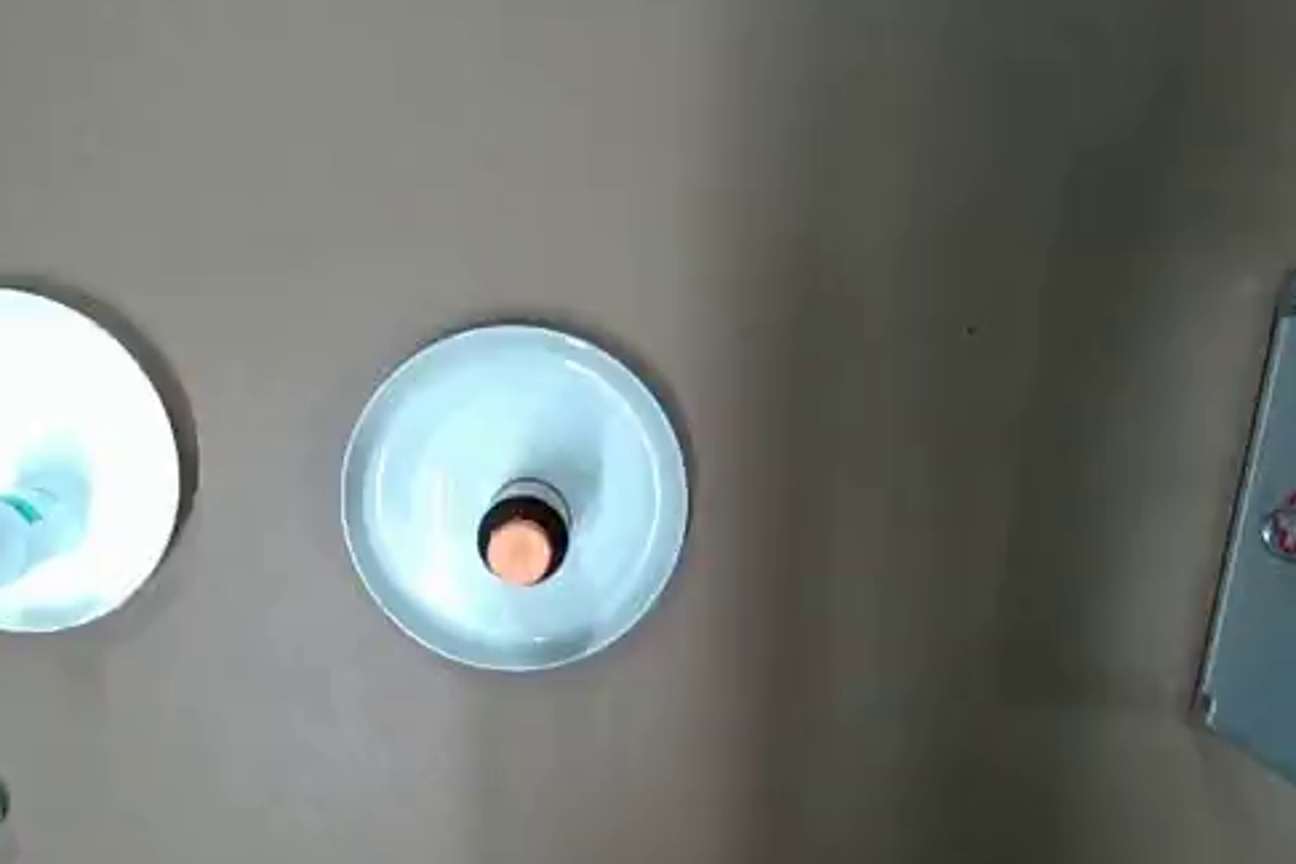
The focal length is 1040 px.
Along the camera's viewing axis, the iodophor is 47.0 centimeters out.
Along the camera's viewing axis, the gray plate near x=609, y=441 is 55.3 centimeters out.
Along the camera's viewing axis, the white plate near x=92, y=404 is 54.9 centimeters out.
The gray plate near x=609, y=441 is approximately 18.5 centimeters in width.
